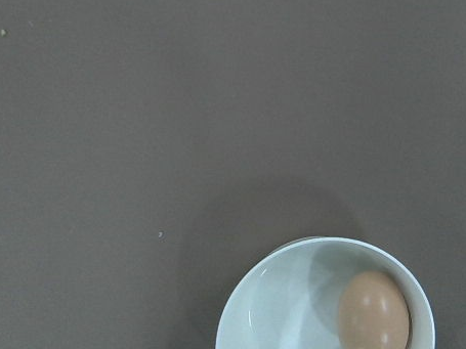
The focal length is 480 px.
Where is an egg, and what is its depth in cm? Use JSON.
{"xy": [373, 310], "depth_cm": 27.6}
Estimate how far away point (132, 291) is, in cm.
29.5
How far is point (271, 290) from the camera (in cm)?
30.0
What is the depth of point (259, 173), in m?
0.29
